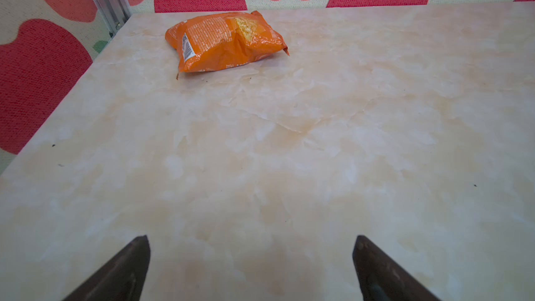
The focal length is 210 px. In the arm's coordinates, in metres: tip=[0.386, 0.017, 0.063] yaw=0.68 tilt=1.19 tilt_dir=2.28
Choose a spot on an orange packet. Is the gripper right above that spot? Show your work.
Orange packet: at (227, 40)
Spot straight below the gripper: (253, 270)
Error right in the picture ≈ -0.022 m
Error up in the picture ≈ 0.194 m
Picture right, in the arm's axes = (cos(yaw), sin(yaw)) = (cos(0.68), sin(0.68)) = (0.778, 0.629)
Picture up, in the arm's axes = (-sin(yaw), cos(yaw)) = (-0.629, 0.778)
Move = error right × picture right + error up × picture up = -0.022 × (0.778, 0.629) + 0.194 × (-0.629, 0.778) = (-0.139, 0.137) m
Target = tip + move = (0.386, 0.017) + (-0.139, 0.137) = (0.247, 0.154) m
Length of the move = √((-0.139)² + 0.137²) = 0.195 m
Lined up (within 0.02 m)? 0.195 ≥ 0.02, so no
